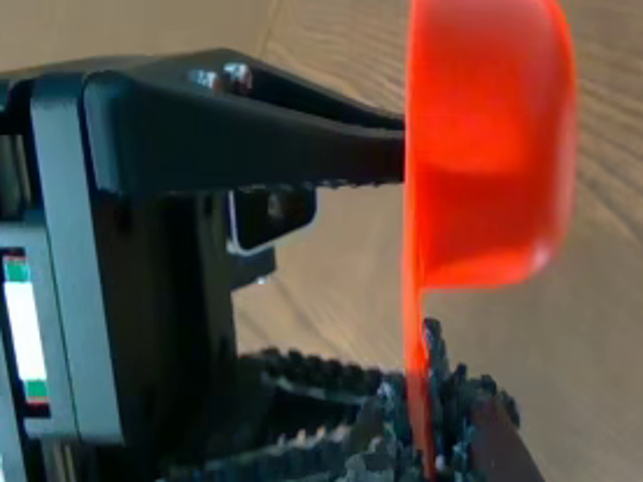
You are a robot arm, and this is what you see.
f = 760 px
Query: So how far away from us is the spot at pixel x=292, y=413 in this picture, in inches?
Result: 7.7
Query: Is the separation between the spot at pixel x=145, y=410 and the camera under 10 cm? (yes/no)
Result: no
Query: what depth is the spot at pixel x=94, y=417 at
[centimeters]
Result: 14.7
